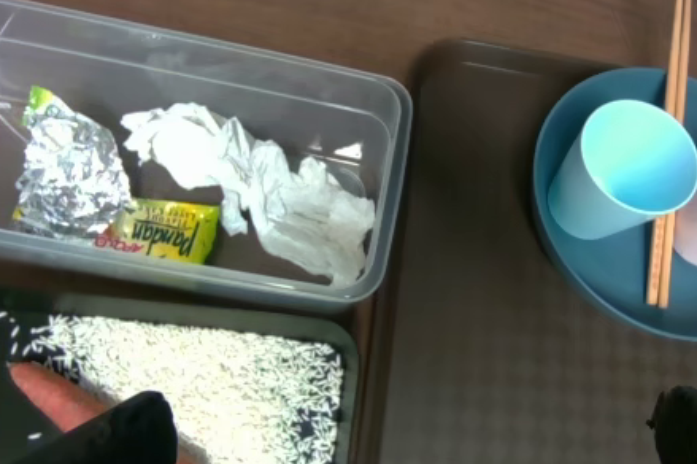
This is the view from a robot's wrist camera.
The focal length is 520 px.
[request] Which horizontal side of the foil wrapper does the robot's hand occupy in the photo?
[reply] Right.
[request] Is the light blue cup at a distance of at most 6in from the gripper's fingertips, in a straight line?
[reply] No.
